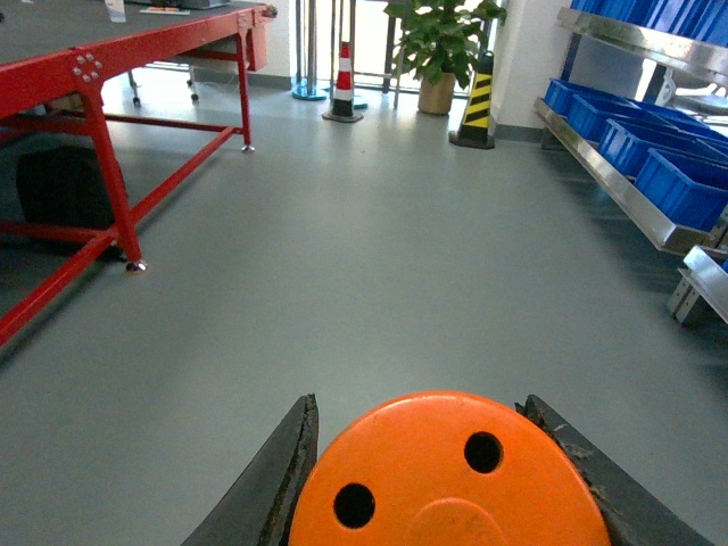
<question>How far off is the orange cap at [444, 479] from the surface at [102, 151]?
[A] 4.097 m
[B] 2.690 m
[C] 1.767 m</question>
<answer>C</answer>
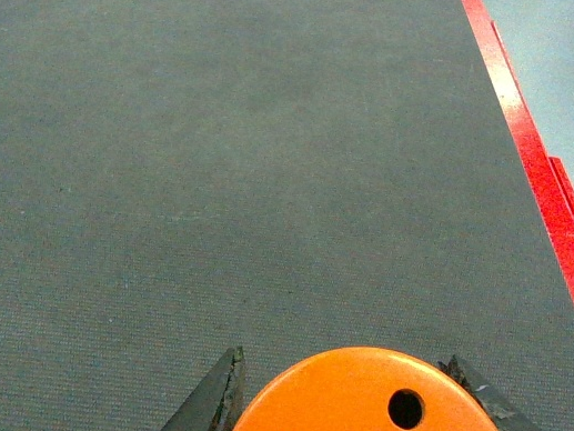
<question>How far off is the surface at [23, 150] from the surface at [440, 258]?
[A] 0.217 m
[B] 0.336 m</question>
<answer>B</answer>
